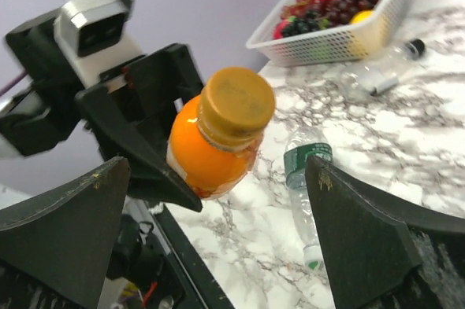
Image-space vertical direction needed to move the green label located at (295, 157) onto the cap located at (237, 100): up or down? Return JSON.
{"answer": "up"}
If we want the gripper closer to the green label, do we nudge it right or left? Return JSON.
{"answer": "right"}
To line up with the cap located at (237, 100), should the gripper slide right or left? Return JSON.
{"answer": "right"}
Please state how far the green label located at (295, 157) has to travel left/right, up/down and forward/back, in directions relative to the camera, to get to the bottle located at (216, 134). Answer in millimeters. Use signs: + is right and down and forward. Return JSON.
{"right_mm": -108, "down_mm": -47, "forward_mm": -308}
